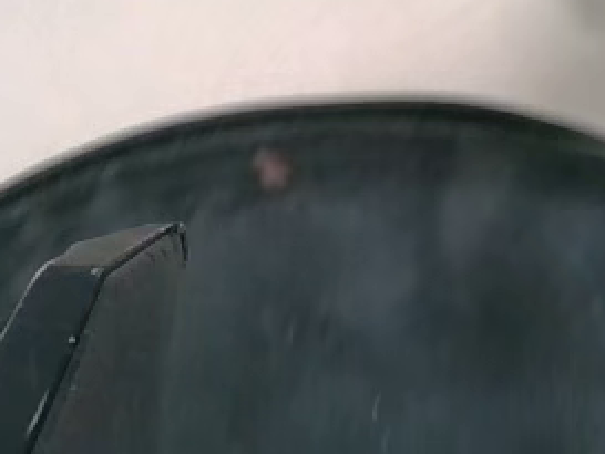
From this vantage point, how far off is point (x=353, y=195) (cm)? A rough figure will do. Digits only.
17
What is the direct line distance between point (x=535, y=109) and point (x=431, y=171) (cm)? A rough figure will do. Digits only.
4
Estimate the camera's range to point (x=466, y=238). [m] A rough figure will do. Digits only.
0.16
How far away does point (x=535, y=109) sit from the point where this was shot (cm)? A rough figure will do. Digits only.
19
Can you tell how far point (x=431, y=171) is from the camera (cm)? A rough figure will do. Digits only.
17
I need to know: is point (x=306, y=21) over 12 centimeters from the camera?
yes
